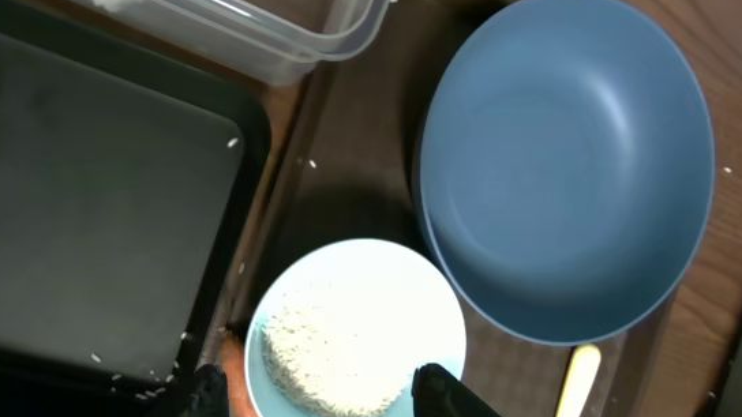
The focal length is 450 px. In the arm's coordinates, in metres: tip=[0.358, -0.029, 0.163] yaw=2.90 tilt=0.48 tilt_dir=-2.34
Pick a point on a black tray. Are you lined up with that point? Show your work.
Black tray: at (66, 176)
Spot straight below the gripper: (241, 277)
Gap right in the image: about -0.093 m
Gap up in the image: about 0.055 m
Image right, in the arm's axes = (cos(yaw), sin(yaw)) = (cos(2.90), sin(2.90)) = (-0.971, 0.239)
Image up, in the arm's axes = (-sin(yaw), cos(yaw)) = (-0.239, -0.971)
Move = gap right * image right + gap up * image up = -0.093 * (-0.971, 0.239) + 0.055 * (-0.239, -0.971) = (0.077, -0.076) m
Goal = tip + move = (0.358, -0.029) + (0.077, -0.076) = (0.435, -0.105) m
Distance to move = sqrt(0.077^2 + (-0.076)^2) = 0.108 m
Lined up (within 0.02 m)? 0.108 >= 0.02, so no
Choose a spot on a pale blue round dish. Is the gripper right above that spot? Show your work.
Pale blue round dish: at (564, 190)
Spot straight below the gripper: (241, 277)
Gap right in the image: about 0.221 m
Gap up in the image: about 0.055 m
Image right, in the arm's axes = (cos(yaw), sin(yaw)) = (cos(2.90), sin(2.90)) = (-0.971, 0.239)
Image up, in the arm's axes = (-sin(yaw), cos(yaw)) = (-0.239, -0.971)
Move = gap right * image right + gap up * image up = 0.221 * (-0.971, 0.239) + 0.055 * (-0.239, -0.971) = (-0.228, -0.001) m
Goal = tip + move = (0.358, -0.029) + (-0.228, -0.001) = (0.130, -0.030) m
Distance to move = sqrt((-0.228)^2 + (-0.001)^2) = 0.228 m
Lined up (within 0.02 m)? 0.228 >= 0.02, so no
